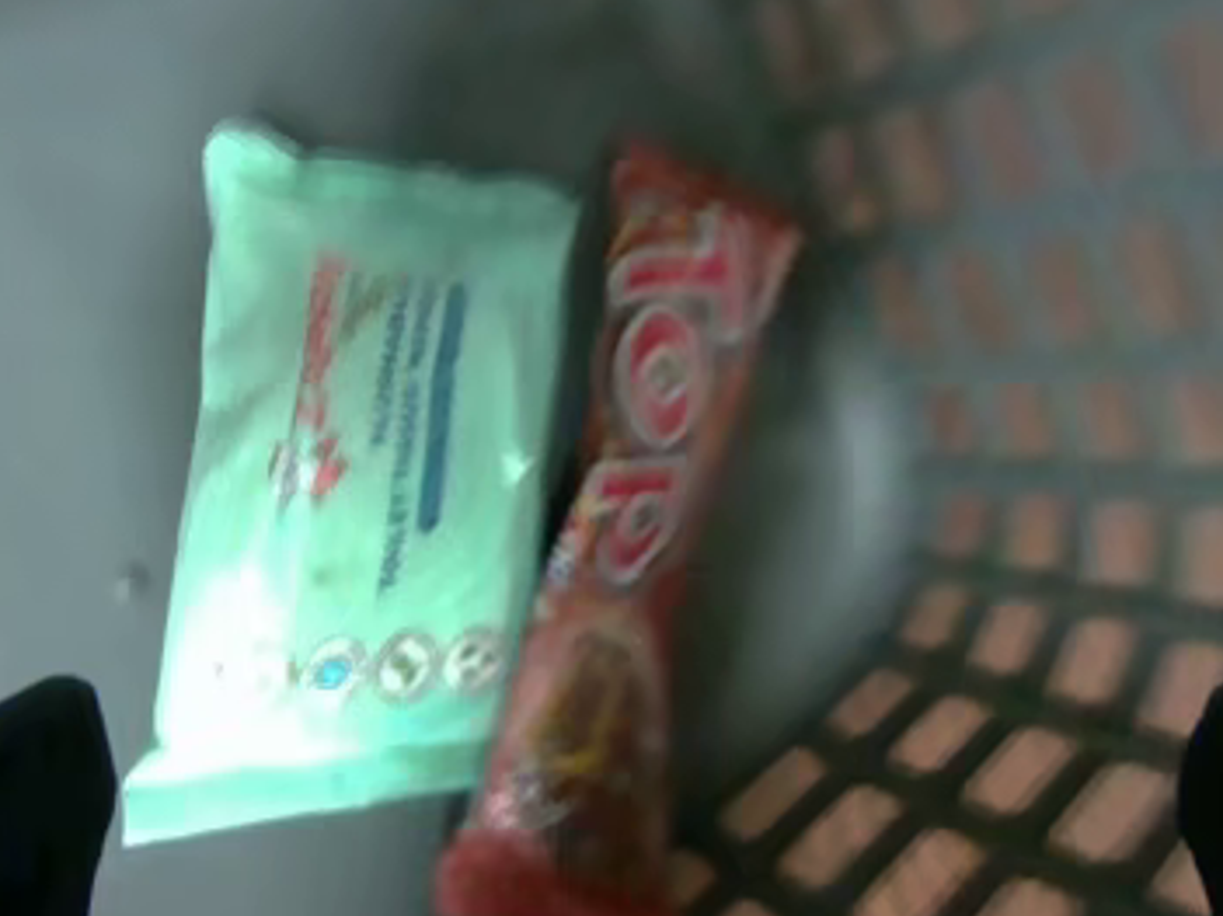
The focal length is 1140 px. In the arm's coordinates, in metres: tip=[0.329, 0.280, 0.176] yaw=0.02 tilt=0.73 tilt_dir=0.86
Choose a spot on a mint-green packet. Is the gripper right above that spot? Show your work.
Mint-green packet: at (364, 510)
Going straight down, the gripper lands at: (264, 557)
Gap right in the image ≈ 0.018 m
Gap up in the image ≈ 0.008 m
Image right, in the arm's axes = (cos(yaw), sin(yaw)) = (cos(0.02), sin(0.02)) = (1.000, 0.020)
Image up, in the arm's axes = (-sin(yaw), cos(yaw)) = (-0.020, 1.000)
Move = gap right × image right + gap up × image up = 0.018 × (1.000, 0.020) + 0.008 × (-0.020, 1.000) = (0.018, 0.008) m
Goal = tip + move = (0.329, 0.280) + (0.018, 0.008) = (0.347, 0.288) m
Distance to move = √(0.018² + 0.008²) = 0.01970 m
Lined up (within 0.02 m)? 0.01970 < 0.02, so yes
